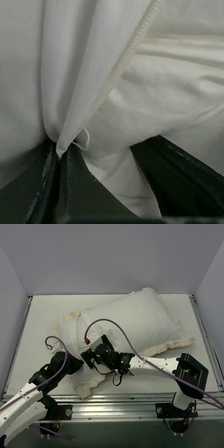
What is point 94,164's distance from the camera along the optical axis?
0.459ft

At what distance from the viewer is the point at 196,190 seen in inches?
5.08

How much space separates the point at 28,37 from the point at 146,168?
71mm

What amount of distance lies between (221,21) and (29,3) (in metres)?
0.060

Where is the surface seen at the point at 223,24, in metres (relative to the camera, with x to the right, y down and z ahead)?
(0.035, -0.028, 0.117)

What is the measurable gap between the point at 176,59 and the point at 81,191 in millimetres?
55

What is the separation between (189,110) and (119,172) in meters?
0.040

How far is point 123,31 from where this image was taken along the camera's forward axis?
0.338 ft

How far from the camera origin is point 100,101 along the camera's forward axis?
4.50 inches

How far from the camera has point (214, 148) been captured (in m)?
0.169

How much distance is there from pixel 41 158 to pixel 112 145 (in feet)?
0.090

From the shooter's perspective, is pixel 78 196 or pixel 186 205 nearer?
pixel 78 196

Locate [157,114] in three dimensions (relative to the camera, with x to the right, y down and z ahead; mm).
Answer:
(16, 1, 127)

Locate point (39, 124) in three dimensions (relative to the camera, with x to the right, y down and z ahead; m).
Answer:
(-0.024, 0.004, 0.120)

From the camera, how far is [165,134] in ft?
0.473

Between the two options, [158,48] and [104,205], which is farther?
[158,48]

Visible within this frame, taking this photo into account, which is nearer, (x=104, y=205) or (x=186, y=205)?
(x=104, y=205)

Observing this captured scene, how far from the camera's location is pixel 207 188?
0.412 feet

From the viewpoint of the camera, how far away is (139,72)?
0.116 metres

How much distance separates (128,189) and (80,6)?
0.085 meters

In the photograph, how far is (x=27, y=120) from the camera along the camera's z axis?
0.385 feet
